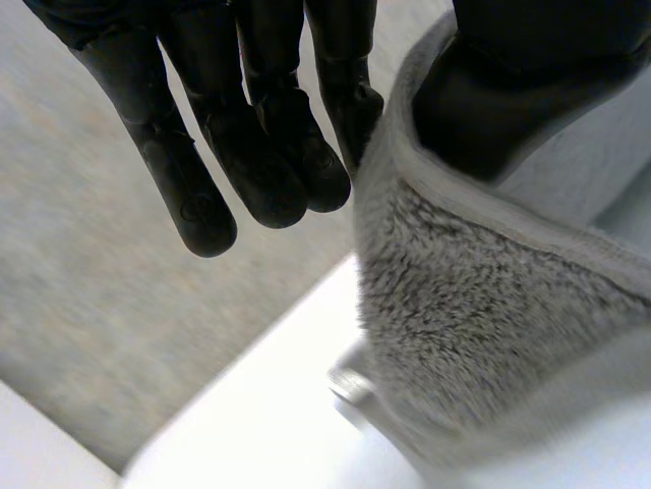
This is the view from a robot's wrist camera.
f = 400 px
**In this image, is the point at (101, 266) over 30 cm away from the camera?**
yes

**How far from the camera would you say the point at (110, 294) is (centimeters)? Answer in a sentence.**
Its depth is about 57.4 cm.

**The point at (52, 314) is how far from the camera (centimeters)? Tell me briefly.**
About 54.9 cm from the camera.

